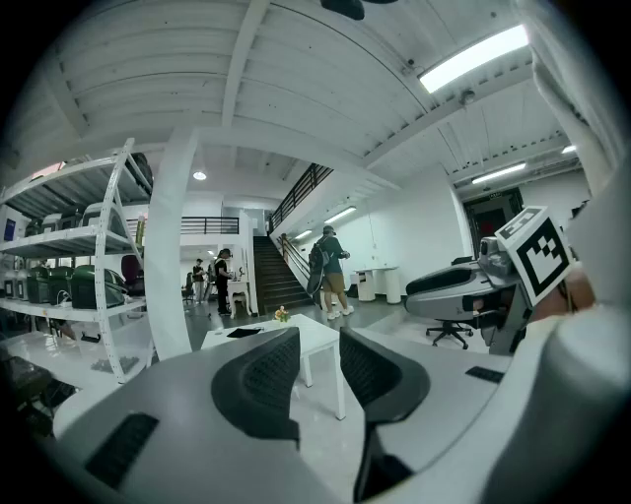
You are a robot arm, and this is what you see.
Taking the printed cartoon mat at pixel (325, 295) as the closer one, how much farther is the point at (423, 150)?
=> This image doesn't seem to have a printed cartoon mat in it.
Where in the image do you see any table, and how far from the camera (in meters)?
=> (314, 339), 0.82m
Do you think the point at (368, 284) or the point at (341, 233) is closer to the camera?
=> the point at (368, 284)
